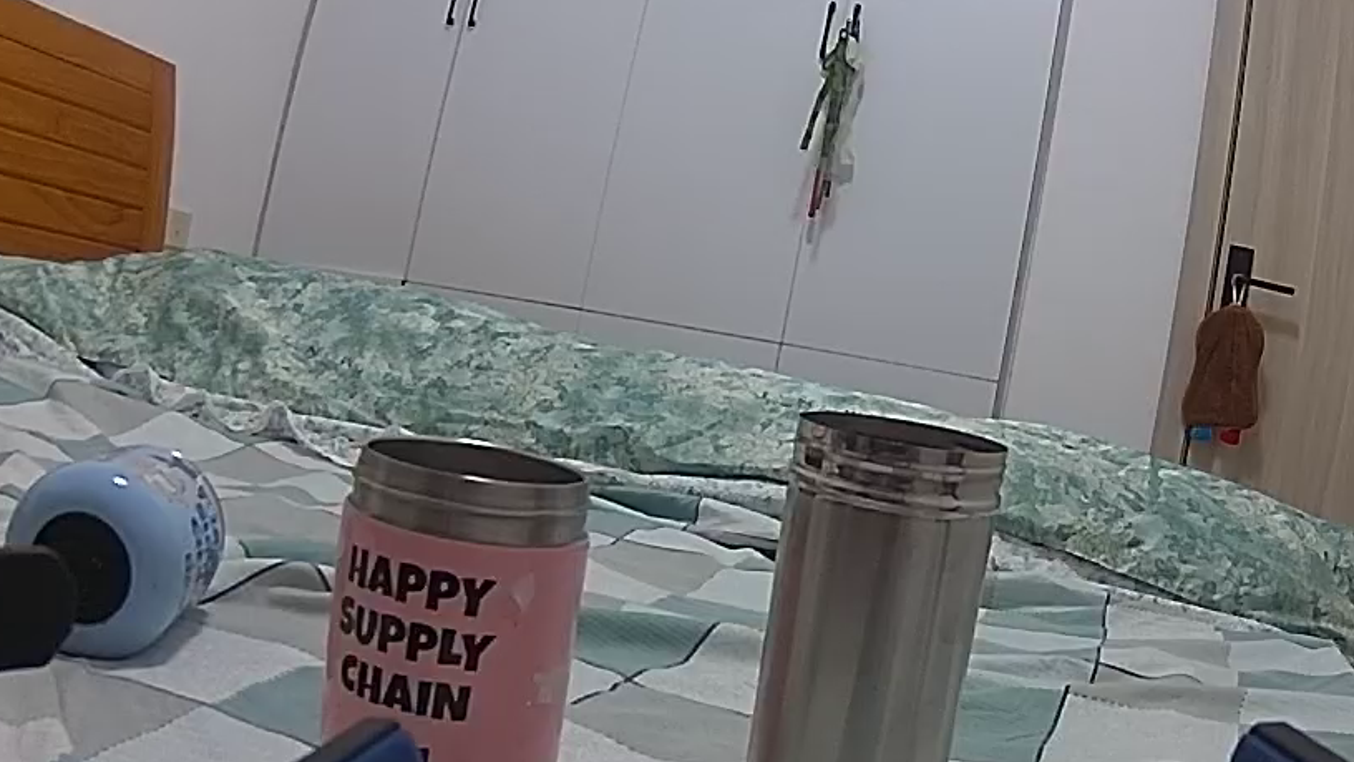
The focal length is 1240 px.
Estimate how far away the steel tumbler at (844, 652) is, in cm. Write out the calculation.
Actual size ≈ 5.9 cm
Opposite edges: (765, 638), (963, 674)
Apparent size = √((963 - 765)² + (674 - 638)²) = 201 px
Distance = focal length × actual size / apparent size = 1240 × 5.9 / 201 = 36.4 cm
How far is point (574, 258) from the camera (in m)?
2.46
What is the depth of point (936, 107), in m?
2.33
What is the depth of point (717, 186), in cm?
240.8
